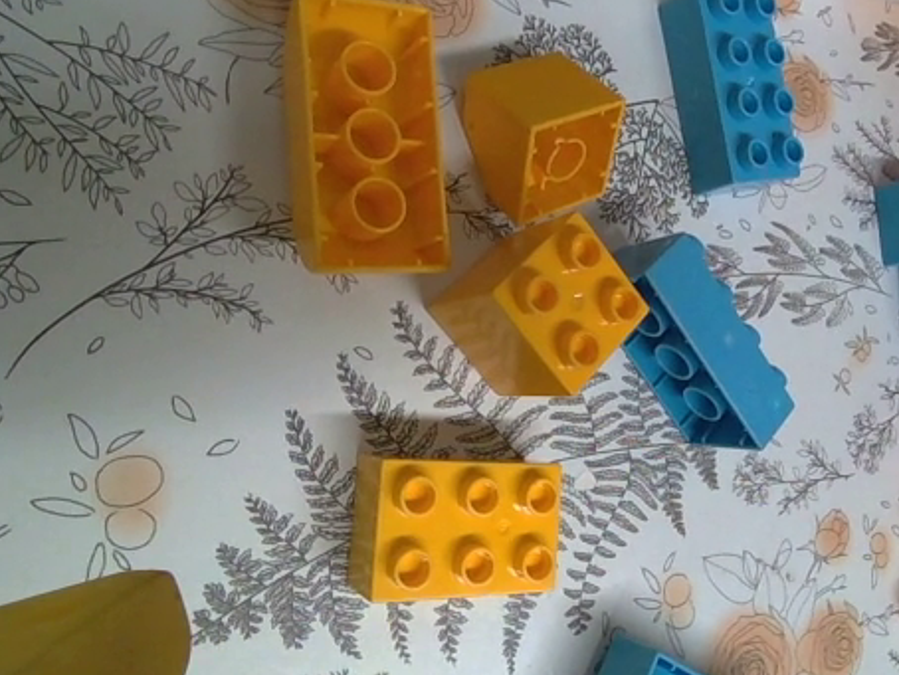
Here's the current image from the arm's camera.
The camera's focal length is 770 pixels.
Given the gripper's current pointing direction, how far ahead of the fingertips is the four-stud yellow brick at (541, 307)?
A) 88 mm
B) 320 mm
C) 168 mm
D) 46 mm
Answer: A
